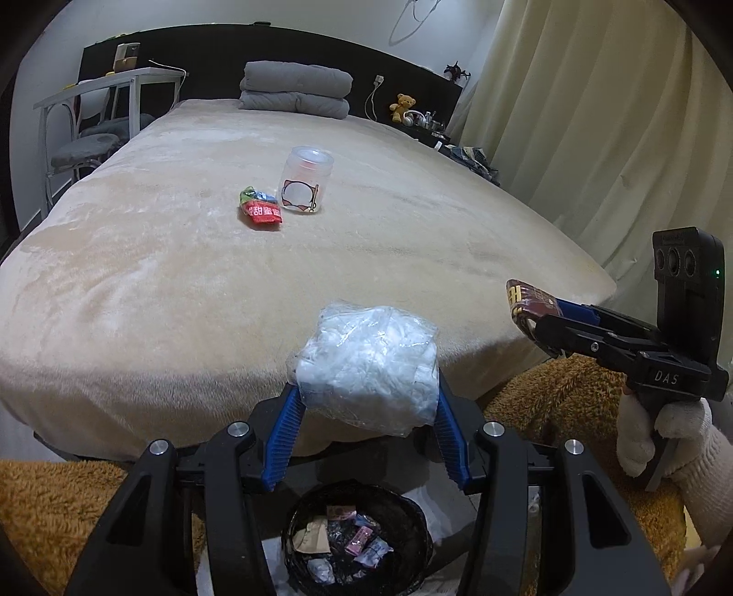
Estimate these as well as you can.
Query: Depth-wise, point (247, 313) or point (344, 140): which comes first?
Result: The nearer one is point (247, 313).
Query: which one closer to camera, point (524, 179) or point (422, 436)?
Result: The nearer one is point (422, 436).
Query: In this photo, does point (489, 448) lie less than 4.9 centimeters from the point the shot was taken from?
Result: No.
Query: What's the z-distance of point (352, 233) from the camera?
Result: The camera is 34.4 centimeters from point (352, 233).
